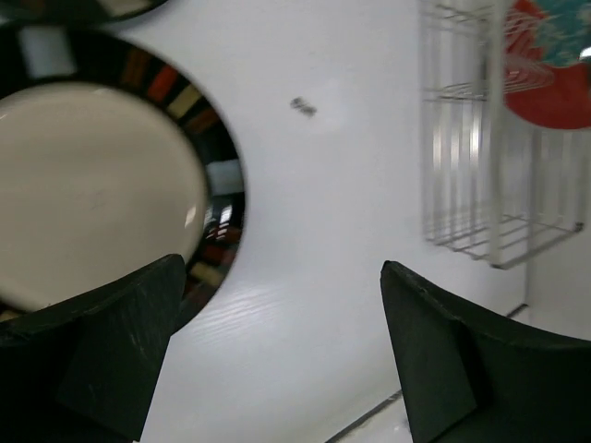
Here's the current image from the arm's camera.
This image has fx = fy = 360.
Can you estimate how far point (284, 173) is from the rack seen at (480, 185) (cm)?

38.4 centimeters.

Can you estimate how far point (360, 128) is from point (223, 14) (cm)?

18.7 centimeters.

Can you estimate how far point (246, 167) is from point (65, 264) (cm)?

16.1 centimeters.

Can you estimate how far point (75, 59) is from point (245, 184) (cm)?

14.2 centimeters.

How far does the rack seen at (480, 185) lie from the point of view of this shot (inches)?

22.9 inches.

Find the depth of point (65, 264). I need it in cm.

24.3 centimeters.

